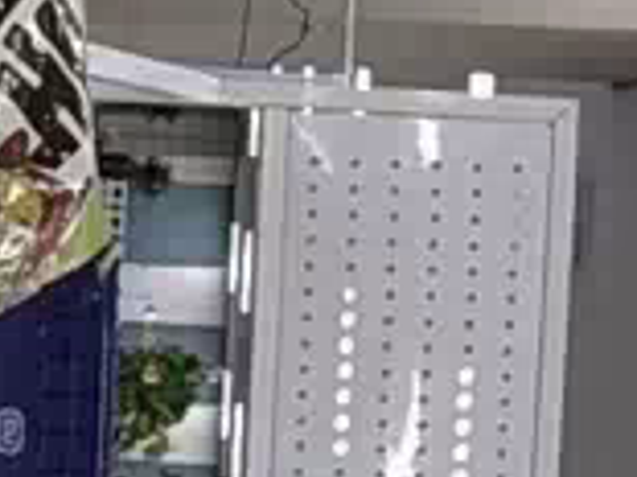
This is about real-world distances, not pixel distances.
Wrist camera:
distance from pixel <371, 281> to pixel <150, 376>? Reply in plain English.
About 8.79 metres.
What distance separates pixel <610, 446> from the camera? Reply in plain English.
Depth: 3.08 metres.
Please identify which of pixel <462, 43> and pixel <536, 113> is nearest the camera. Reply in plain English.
Pixel <536, 113> is nearer the lens.
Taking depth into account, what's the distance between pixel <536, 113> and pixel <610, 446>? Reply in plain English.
Around 2.69 metres, point to point.
